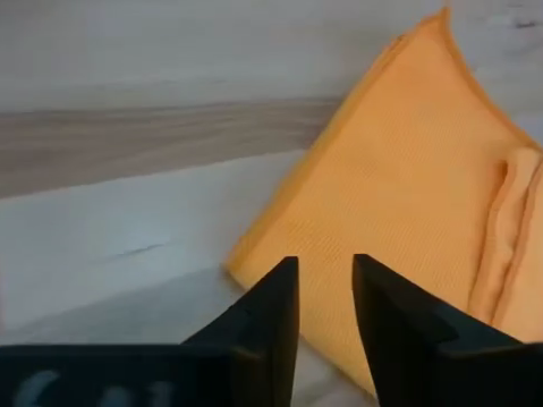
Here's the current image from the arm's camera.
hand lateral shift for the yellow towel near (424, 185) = 6 centimetres to the right
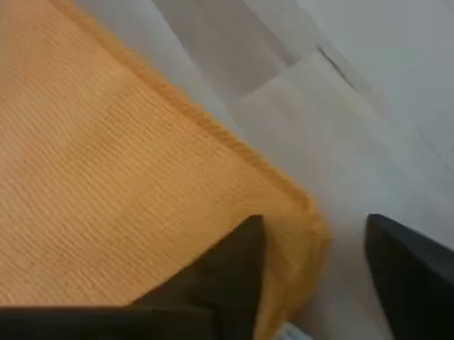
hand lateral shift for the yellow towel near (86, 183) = 7 centimetres to the left
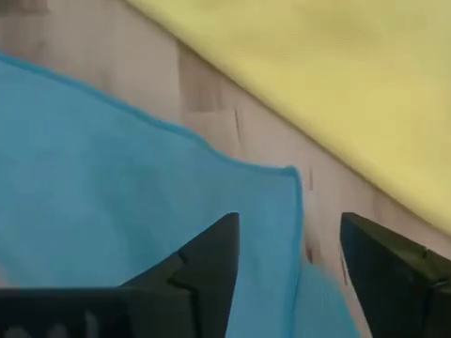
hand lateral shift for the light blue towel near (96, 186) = 12 centimetres to the left
